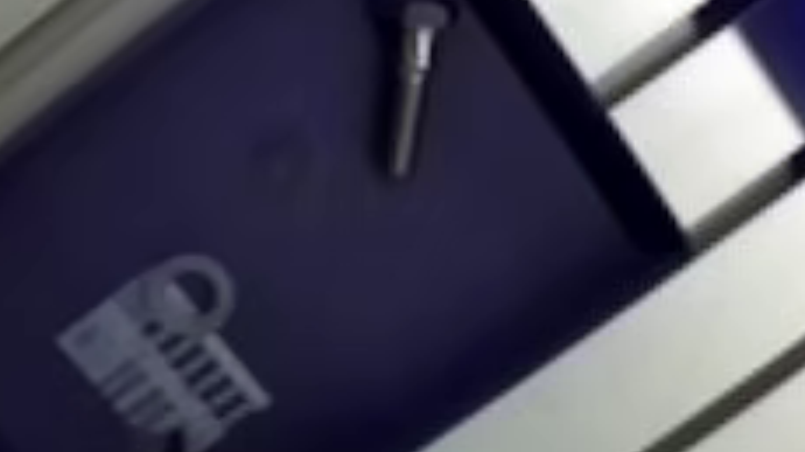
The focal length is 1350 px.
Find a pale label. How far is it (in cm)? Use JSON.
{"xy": [166, 362], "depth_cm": 36.3}
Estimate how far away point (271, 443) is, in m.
0.372
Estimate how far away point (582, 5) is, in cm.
33.6
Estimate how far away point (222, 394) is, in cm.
36.7
